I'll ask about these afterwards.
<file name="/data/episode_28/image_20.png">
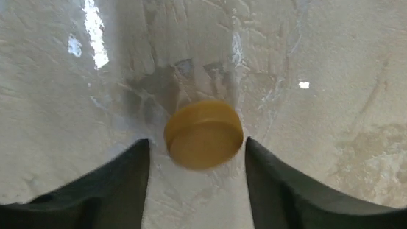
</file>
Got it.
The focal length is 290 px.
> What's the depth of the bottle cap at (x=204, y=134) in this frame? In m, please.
0.139
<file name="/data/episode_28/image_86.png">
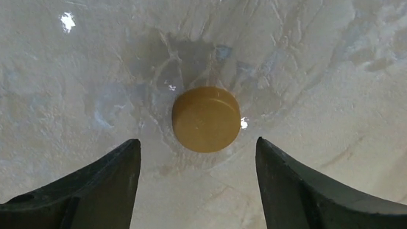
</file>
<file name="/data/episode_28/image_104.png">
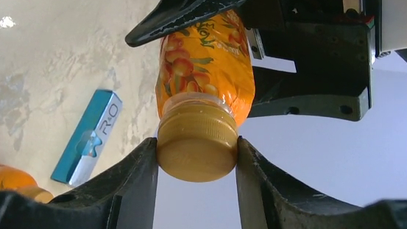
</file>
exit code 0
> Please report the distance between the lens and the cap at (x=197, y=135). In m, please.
0.127
